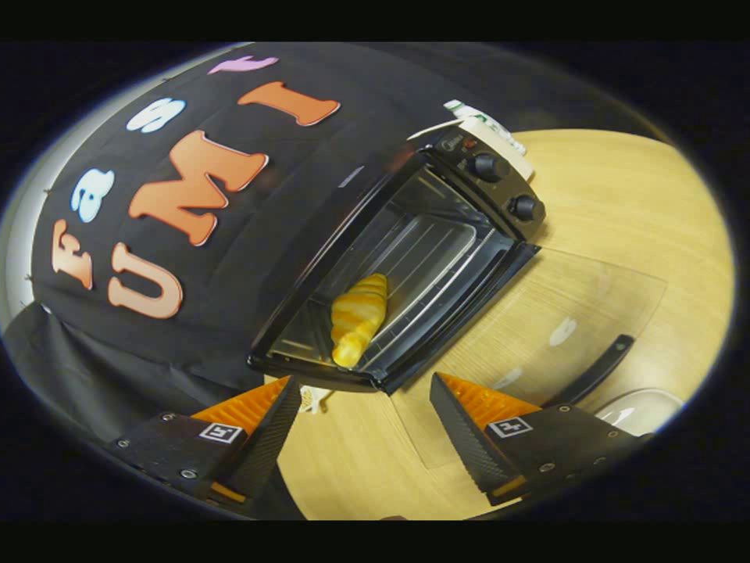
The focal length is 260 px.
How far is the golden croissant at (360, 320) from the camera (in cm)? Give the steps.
True size ≈ 6.4 cm
Endpoints: (332, 320), (383, 320)
Size in the image = 383 − 332 = 51 px
Depth = focal length × true size ÷ size in the image = 260 × 6.4 ÷ 51 = 32.6 cm
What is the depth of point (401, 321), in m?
0.290
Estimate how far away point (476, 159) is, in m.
0.183
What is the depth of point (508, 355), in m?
0.222
